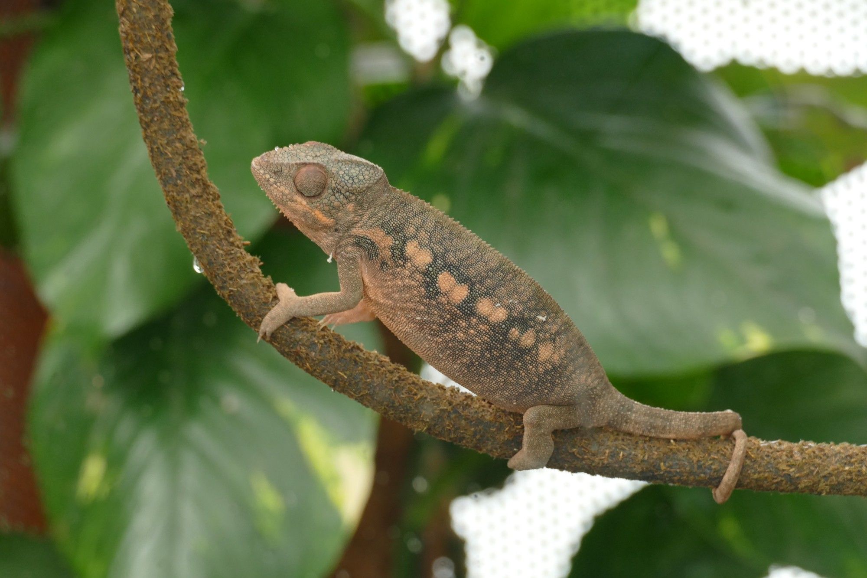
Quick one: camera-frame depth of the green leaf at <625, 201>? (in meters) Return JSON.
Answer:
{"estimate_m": 0.456}
